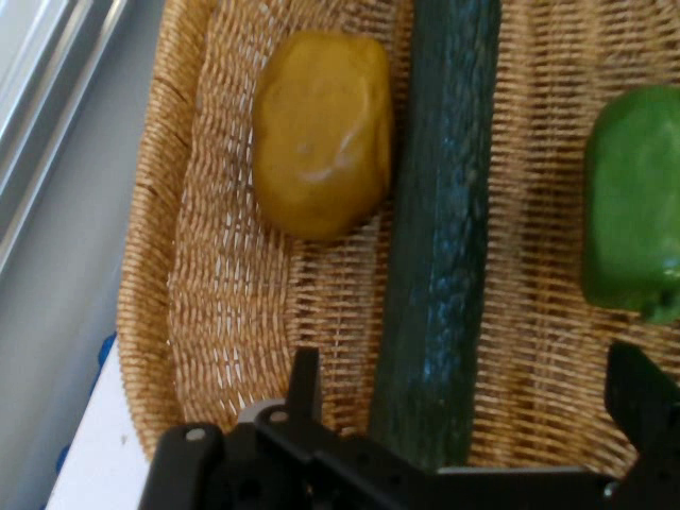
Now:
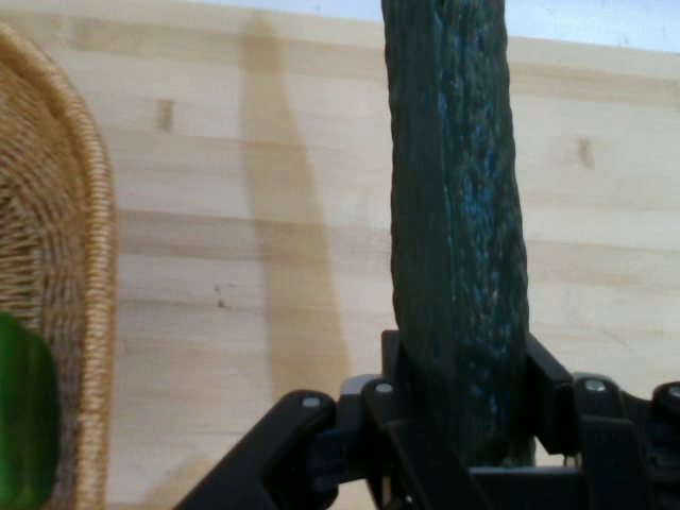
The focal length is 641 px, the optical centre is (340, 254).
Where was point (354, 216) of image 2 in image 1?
out of view
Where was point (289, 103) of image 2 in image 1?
out of view
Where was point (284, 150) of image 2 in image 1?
out of view
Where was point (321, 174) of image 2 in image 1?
out of view
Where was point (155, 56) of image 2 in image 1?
out of view
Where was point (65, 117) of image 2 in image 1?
out of view
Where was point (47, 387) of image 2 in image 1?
out of view
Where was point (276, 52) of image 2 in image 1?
out of view
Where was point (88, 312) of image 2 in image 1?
out of view
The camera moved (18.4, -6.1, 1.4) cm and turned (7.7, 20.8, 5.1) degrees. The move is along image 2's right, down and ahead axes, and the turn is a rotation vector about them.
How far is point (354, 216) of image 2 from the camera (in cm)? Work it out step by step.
In image 1: out of view, so can't triangulate
Depth by eye ≈ 37.0 cm
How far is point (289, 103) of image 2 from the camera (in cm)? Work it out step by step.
In image 1: out of view, so can't triangulate
Depth by eye ≈ 39.3 cm
